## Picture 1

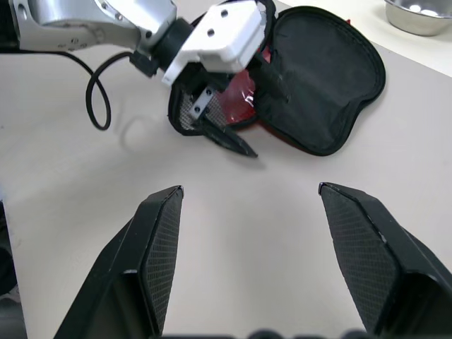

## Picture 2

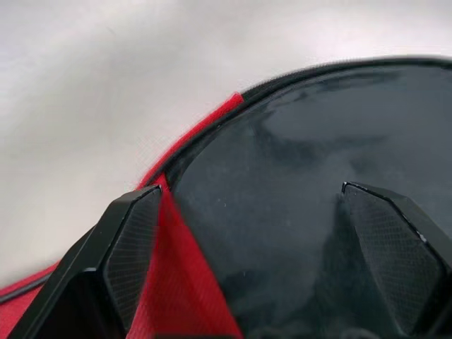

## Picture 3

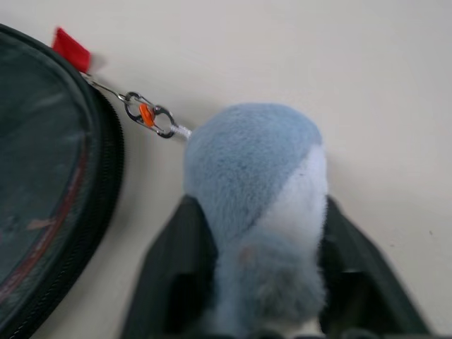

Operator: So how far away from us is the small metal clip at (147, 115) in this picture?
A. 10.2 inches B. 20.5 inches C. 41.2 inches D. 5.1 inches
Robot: D
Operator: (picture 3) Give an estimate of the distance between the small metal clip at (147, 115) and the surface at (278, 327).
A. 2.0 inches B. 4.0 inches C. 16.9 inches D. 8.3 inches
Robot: B
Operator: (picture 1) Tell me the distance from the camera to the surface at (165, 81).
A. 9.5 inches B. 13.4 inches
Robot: A
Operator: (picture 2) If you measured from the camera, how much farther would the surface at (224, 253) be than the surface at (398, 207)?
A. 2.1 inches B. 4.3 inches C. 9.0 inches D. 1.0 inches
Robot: D
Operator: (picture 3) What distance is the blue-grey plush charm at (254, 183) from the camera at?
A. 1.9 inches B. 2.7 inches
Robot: B
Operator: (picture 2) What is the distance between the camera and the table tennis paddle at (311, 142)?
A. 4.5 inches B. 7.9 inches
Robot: A
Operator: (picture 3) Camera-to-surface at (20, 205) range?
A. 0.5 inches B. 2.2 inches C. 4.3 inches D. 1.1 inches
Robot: C
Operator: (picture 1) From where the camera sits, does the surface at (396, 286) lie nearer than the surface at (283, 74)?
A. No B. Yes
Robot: B
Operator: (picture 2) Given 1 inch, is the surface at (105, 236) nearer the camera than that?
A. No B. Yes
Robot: A
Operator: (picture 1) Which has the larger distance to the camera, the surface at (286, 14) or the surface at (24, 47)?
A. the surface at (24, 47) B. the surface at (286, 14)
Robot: B
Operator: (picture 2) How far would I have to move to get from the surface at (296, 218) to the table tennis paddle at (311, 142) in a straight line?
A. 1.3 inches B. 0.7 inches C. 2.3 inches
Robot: A
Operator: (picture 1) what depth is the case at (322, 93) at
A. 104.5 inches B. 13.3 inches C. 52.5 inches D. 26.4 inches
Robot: B
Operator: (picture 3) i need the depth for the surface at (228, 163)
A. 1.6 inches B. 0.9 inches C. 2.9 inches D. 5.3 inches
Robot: C
